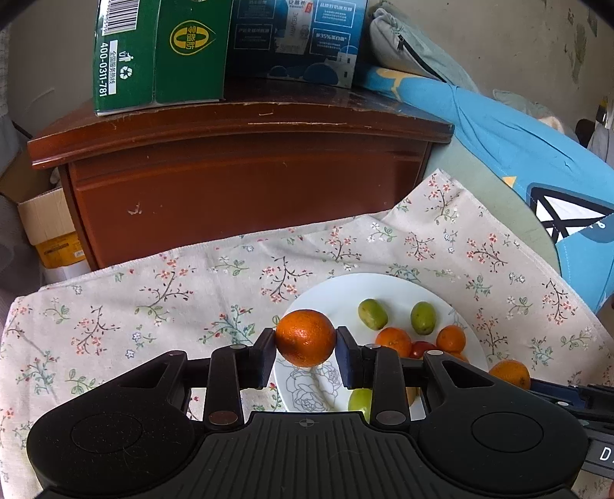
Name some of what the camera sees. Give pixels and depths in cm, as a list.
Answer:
- round orange citrus fruit (306, 337): 13.5 cm
- green cardboard carton (154, 54): 15.3 cm

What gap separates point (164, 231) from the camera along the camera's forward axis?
27.7cm

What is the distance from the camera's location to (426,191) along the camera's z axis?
13.98 inches

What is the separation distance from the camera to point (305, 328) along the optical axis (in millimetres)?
137

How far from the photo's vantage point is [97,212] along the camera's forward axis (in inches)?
8.80

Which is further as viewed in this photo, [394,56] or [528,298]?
[394,56]

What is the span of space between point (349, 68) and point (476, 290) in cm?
41.3

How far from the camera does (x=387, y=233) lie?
37.6 cm

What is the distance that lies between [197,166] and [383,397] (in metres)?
0.252

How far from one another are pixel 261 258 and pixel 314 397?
0.532 feet

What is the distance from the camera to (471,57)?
0.669 m

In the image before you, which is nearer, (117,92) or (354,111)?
(117,92)

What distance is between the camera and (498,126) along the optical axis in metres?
0.271

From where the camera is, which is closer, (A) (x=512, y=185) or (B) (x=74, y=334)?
(B) (x=74, y=334)

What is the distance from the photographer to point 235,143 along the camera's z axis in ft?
0.812

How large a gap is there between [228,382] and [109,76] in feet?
0.787

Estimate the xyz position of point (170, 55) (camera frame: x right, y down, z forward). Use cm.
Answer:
(-10.7, -16.4, 16.0)

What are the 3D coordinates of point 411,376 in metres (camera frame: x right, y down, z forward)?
(0.037, 0.040, 0.093)
